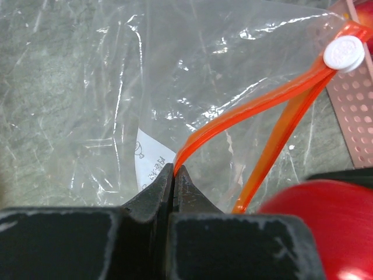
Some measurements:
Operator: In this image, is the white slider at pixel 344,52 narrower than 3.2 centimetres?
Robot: Yes.
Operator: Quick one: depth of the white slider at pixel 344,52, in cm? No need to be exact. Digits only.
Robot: 11
